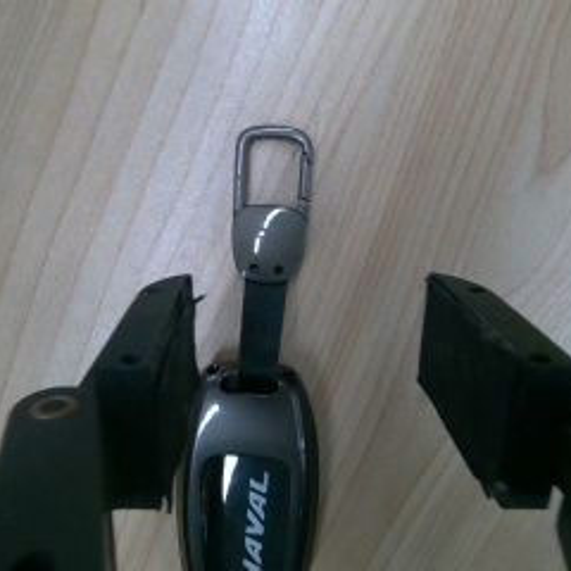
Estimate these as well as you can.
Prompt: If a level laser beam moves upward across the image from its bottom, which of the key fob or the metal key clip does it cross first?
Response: the key fob

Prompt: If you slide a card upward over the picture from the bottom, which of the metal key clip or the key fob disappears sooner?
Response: the key fob

